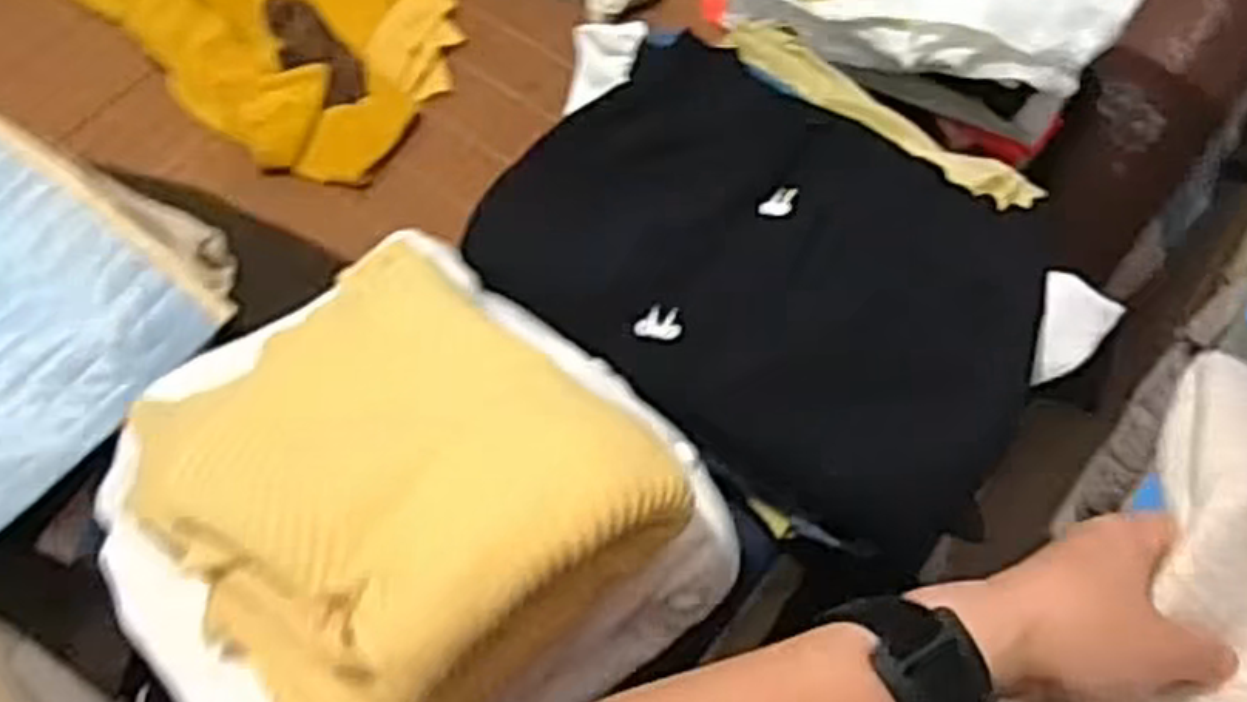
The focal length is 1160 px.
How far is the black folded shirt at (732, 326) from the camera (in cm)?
64.3
